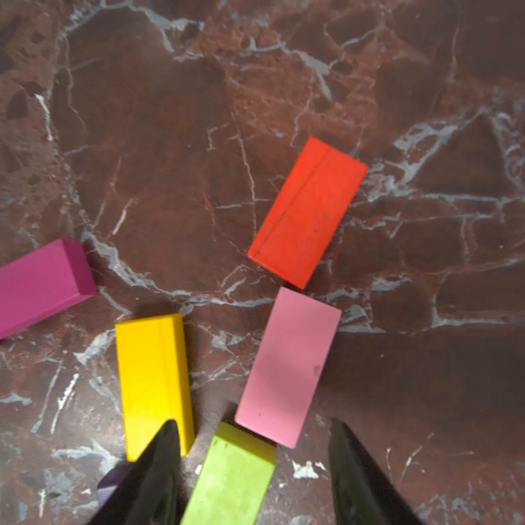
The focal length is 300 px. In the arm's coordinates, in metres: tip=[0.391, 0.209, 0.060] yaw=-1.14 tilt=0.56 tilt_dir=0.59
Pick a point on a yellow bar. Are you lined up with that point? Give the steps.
Yellow bar: at (155, 382)
Where the gripper would land: (261, 394)
Offset right in the picture ≈ -0.049 m
Offset up in the picture ≈ 0.003 m
Picture right, in the arm's axes = (cos(yaw), sin(yaw)) = (cos(-1.14), sin(-1.14)) = (0.418, -0.909)
Picture up, in the arm's axes = (-sin(yaw), cos(yaw)) = (0.909, 0.418)
Move = offset right * picture right + offset up * picture up = -0.049 * (0.418, -0.909) + 0.003 * (0.909, 0.418) = (-0.018, 0.046) m
New position = tip + move = (0.391, 0.209) + (-0.018, 0.046) = (0.373, 0.255) m
Distance to move = sqrt((-0.018)^2 + 0.046^2) = 0.049 m
Lined up (within 0.02 m)? 0.049 >= 0.02, so no
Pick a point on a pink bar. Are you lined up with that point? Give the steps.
Pink bar: at (289, 363)
Where the gripper would land: (261, 394)
Offset right in the picture ≈ 0.013 m
Offset up in the picture ≈ 0.013 m
Picture right, in the arm's axes = (cos(yaw), sin(yaw)) = (cos(-1.14), sin(-1.14)) = (0.418, -0.909)
Picture up, in the arm's axes = (-sin(yaw), cos(yaw)) = (0.909, 0.418)
Move = offset right * picture right + offset up * picture up = 0.013 * (0.418, -0.909) + 0.013 * (0.909, 0.418) = (0.017, -0.006) m
New position = tip + move = (0.391, 0.209) + (0.017, -0.006) = (0.408, 0.203) m
Distance to move = sqrt(0.017^2 + (-0.006)^2) = 0.018 m
Lined up (within 0.02 m)? 0.018 < 0.02, so yes
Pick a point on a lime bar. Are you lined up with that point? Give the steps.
Lime bar: at (232, 473)
Where the gripper would land: (261, 394)
Offset right in the picture ≈ -0.013 m
Offset up in the picture ≈ -0.033 m
Picture right, in the arm's axes = (cos(yaw), sin(yaw)) = (cos(-1.14), sin(-1.14)) = (0.418, -0.909)
Picture up, in the arm's axes = (-sin(yaw), cos(yaw)) = (0.909, 0.418)
Move = offset right * picture right + offset up * picture up = -0.013 * (0.418, -0.909) + (-0.033) * (0.909, 0.418) = (-0.035, -0.002) m
New position = tip + move = (0.391, 0.209) + (-0.035, -0.002) = (0.356, 0.207) m
Distance to move = sqrt((-0.035)^2 + (-0.002)^2) = 0.035 m
Lined up (within 0.02 m)? 0.035 >= 0.02, so no
